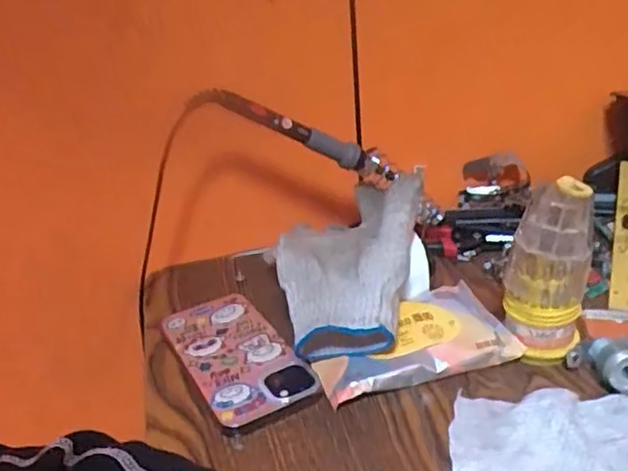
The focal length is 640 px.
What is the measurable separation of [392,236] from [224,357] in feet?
0.485

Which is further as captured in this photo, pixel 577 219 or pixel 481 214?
pixel 481 214

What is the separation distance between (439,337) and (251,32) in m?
0.235

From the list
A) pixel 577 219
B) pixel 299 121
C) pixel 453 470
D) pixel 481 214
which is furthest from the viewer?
pixel 481 214

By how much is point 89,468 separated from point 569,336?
1.016ft

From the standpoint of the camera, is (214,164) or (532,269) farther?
(214,164)

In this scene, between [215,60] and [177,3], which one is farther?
[215,60]

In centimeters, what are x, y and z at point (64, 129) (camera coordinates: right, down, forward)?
(-20.0, -8.5, 51.2)

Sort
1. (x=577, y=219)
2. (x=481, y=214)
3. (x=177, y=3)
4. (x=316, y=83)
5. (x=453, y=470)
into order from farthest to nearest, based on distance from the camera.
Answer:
(x=481, y=214) > (x=316, y=83) > (x=577, y=219) > (x=453, y=470) > (x=177, y=3)

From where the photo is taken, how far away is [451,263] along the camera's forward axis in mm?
562

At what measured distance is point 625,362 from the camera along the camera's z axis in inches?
15.26

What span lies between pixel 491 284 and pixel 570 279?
0.137m

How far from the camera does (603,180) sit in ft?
2.021

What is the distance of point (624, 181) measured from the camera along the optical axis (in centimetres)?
57.8

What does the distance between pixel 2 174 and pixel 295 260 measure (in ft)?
0.965

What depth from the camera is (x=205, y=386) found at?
43.3cm

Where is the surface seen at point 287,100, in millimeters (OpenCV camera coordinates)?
(-20, -100, 475)

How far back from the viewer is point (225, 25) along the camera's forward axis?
320mm

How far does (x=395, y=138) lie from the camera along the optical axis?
634 millimetres

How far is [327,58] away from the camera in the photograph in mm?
380

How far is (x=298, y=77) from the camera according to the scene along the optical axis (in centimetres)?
41.8

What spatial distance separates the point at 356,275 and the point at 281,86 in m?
0.141

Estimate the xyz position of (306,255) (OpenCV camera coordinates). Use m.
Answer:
(-0.006, 0.015, 0.476)
